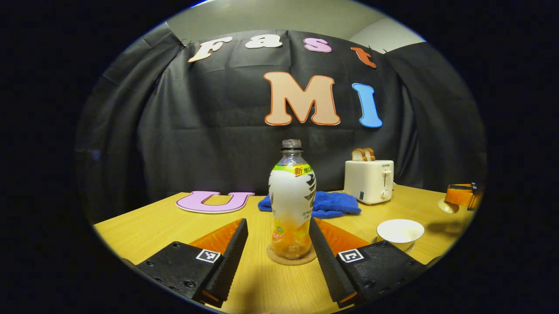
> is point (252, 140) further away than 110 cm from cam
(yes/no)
no
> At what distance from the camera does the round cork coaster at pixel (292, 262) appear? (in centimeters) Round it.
16 cm
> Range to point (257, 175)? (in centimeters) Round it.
61 cm
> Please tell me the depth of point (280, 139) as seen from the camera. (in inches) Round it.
24 in
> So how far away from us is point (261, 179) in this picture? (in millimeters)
616 mm
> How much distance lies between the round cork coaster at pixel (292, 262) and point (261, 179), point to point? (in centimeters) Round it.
47 cm
